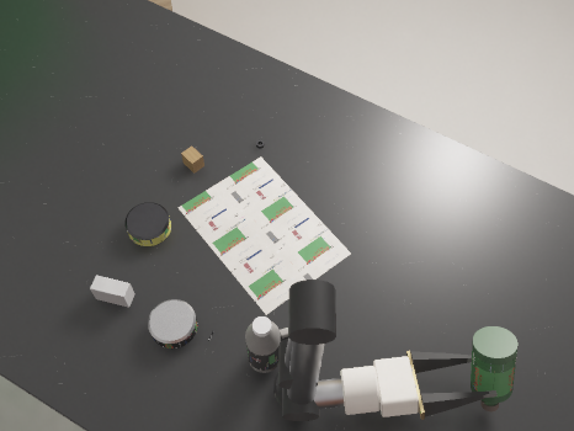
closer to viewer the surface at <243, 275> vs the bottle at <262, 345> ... bottle at <262, 345>
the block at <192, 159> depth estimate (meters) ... 1.35
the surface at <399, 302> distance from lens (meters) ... 1.22
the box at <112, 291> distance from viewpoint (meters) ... 1.18
